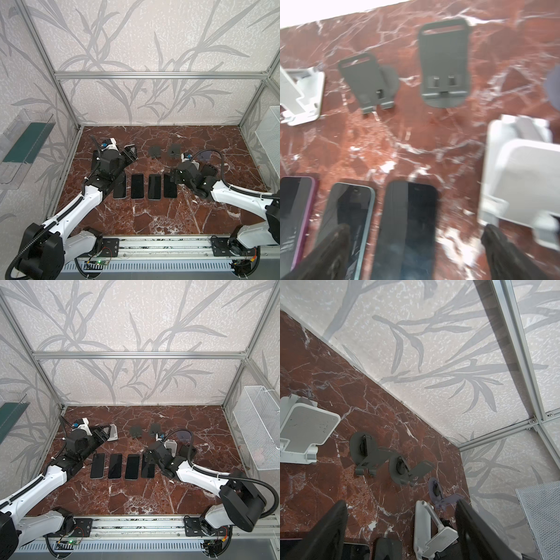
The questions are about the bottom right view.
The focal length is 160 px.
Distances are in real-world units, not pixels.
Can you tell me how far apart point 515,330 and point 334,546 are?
529mm

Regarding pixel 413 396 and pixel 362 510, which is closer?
pixel 362 510

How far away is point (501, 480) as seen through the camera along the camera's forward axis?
30.58 inches

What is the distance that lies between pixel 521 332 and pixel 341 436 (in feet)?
1.64

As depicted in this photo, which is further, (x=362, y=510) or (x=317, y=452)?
(x=362, y=510)

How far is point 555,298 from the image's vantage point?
0.42m

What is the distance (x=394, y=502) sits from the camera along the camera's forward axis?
0.38 m

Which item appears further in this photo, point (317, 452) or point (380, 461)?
point (380, 461)

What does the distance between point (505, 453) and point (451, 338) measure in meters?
0.60

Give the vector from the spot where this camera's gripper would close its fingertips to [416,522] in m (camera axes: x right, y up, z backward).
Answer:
(0.001, -0.195, -0.313)

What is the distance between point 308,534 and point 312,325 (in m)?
0.49

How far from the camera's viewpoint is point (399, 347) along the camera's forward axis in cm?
46.3

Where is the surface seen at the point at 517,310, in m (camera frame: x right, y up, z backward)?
(0.222, 0.236, -0.392)

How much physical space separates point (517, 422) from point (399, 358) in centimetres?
64.6

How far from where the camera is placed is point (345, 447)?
32.2 cm

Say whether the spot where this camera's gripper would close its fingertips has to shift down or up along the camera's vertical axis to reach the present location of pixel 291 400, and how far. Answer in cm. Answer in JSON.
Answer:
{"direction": "up", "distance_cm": 8.2}

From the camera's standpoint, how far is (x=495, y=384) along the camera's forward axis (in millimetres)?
617

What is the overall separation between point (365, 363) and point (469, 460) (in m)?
0.71

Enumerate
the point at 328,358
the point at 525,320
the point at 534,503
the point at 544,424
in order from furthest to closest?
the point at 544,424, the point at 534,503, the point at 525,320, the point at 328,358

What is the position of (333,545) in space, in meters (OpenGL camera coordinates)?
(-0.044, -0.060, -0.075)

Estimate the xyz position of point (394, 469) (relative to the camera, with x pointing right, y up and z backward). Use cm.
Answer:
(-7.1, -12.5, -42.1)

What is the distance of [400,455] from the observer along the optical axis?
0.46 metres

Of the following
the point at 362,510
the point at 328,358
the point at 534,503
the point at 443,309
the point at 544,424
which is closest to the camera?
the point at 362,510

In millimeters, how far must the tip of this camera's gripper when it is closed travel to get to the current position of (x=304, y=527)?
226

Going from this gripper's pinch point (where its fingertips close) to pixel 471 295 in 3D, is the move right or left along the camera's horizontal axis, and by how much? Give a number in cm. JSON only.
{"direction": "right", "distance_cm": 13.2}

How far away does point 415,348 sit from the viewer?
473 mm

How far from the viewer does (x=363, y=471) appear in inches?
13.11
